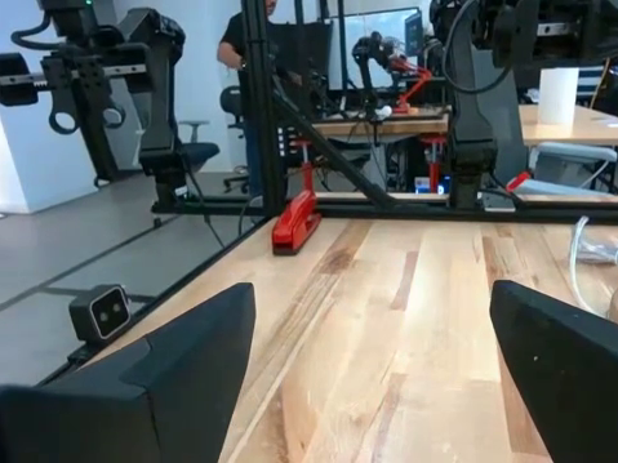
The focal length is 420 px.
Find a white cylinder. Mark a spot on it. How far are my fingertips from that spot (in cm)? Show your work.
Where the fingertips would meet: at (386, 300), depth ≈ 10.9 cm
White cylinder: at (559, 80), depth ≈ 196.9 cm
Forward = object depth - fingertip depth = 196.9 - 10.9 = 186.0 cm
Right of the fingertips ≈ 100.2 cm
Down from the fingertips ≈ -72.0 cm
Straight-line distance = √(forward² + right² + down²) = √(186.0² + 100.2² + (-72.0)²) = 223.2 cm
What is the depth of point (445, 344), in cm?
40.3
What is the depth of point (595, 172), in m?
1.444
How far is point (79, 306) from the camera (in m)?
0.408
